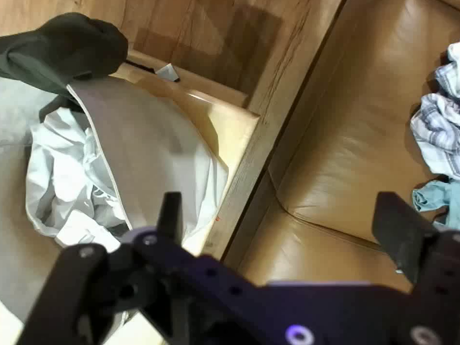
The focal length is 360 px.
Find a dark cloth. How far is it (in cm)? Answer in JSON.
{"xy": [57, 52], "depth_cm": 50.6}
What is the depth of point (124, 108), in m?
0.59
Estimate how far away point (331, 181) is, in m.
0.90
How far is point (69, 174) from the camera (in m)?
0.67
